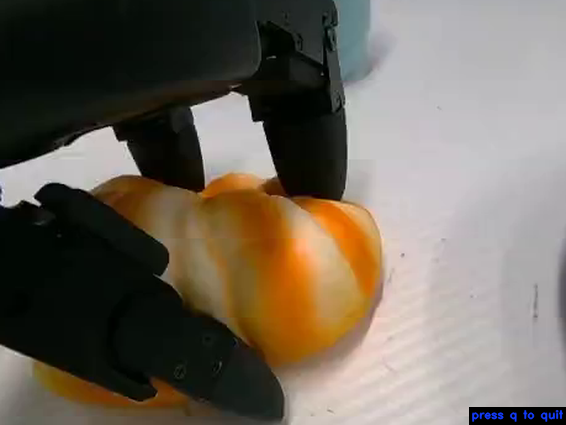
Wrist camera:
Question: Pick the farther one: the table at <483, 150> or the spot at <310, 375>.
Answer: The table at <483, 150>.

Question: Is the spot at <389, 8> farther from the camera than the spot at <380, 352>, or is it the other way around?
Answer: The spot at <389, 8>.

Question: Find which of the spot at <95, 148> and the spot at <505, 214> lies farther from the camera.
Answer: The spot at <95, 148>.

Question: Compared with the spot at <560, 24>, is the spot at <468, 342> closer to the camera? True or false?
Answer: True.

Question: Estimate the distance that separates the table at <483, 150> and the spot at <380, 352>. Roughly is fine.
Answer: 98 mm.

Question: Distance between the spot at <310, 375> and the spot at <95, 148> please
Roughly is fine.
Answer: 171 mm.

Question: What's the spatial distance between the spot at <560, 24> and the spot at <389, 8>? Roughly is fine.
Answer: 101 mm.

